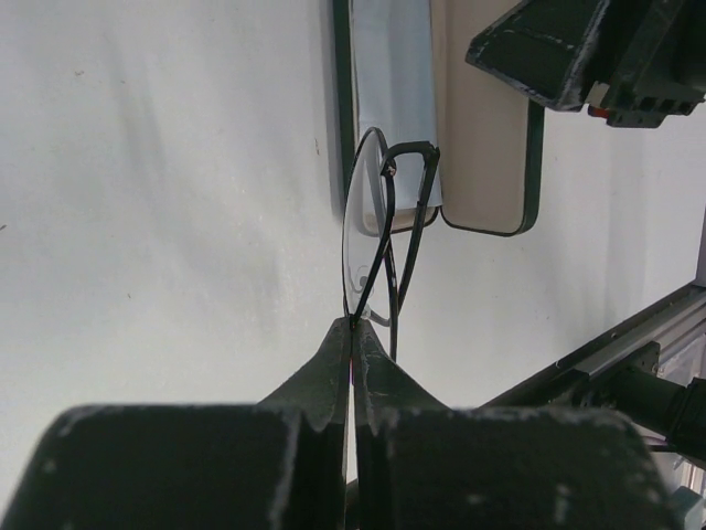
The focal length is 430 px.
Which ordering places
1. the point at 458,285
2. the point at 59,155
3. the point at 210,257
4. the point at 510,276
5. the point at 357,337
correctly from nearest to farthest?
the point at 357,337
the point at 59,155
the point at 210,257
the point at 458,285
the point at 510,276

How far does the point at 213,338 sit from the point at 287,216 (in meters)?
0.08

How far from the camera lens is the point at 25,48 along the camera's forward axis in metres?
0.17

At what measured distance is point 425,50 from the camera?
27.7 centimetres

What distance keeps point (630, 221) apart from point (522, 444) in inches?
21.60

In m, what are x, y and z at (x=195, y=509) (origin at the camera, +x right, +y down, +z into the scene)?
(-0.011, 0.017, 0.030)

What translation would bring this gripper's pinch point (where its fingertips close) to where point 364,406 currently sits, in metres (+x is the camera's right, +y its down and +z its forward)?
(0.003, 0.007, -0.074)

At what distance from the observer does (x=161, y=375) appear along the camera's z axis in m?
0.22

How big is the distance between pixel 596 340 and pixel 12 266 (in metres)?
0.54

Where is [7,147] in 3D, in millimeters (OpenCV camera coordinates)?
(-139, -48, 169)

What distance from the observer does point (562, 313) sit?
437 millimetres

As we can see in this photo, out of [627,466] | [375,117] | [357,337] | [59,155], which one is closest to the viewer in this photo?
[627,466]

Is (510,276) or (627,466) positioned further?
(510,276)

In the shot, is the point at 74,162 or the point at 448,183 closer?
the point at 74,162

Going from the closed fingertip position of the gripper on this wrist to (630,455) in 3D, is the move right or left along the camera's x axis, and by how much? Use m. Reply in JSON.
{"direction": "right", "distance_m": 0.022}

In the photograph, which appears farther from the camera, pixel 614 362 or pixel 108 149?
pixel 614 362

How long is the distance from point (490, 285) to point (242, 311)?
8.39 inches

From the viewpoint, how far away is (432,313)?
12.86 inches

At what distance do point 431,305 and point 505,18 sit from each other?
7.46 inches

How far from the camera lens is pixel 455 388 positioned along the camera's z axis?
35.9 cm

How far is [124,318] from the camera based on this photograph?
0.672 ft

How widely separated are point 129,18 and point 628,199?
0.50m

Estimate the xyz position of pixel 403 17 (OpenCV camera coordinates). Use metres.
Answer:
(0.028, -0.154, 0.263)

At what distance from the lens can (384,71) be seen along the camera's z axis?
10.34 inches

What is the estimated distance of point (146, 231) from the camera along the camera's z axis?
204 mm

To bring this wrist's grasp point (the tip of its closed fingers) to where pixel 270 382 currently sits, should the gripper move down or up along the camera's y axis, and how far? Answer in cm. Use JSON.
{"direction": "down", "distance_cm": 5.0}

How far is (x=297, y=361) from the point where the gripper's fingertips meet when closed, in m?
0.13
